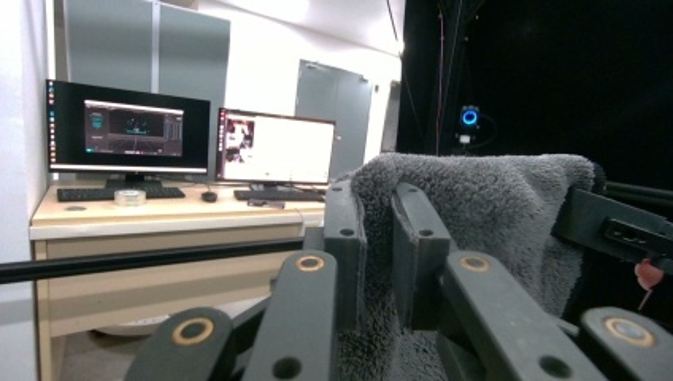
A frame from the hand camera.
> How far is the fleecy cloth seen at (x=476, y=207) from where the picture was taken? (Unit: mm) Leave out the unit.
133
> How far is the spot at pixel (x=43, y=346) from where the picture was taken? (Unit: mm) Leave out the unit.
1128
> How far is the spot at pixel (x=24, y=207) from where the picture was taken? (Unit: mm) Leave out the unit.
1013
> How far is the spot at pixel (x=180, y=134) from where the picture was taken? (Unit: mm) Leave out the unit.
1584
> How far is the spot at pixel (x=408, y=35) from where the picture was taken? (Unit: mm) Leave out the unit.
1334
> How far is the spot at pixel (x=299, y=35) from where the picture was taken? (Unit: mm) Leave out the unit.
4283
> Which has the larger distance to the camera, the spot at pixel (x=473, y=192) or the spot at pixel (x=600, y=151)?
spot at pixel (x=600, y=151)
> Using depth, how far is the fleecy cloth seen at (x=476, y=207) from the spot at pixel (x=43, y=346)? (Unit: mm) Leave out the unit.
1513
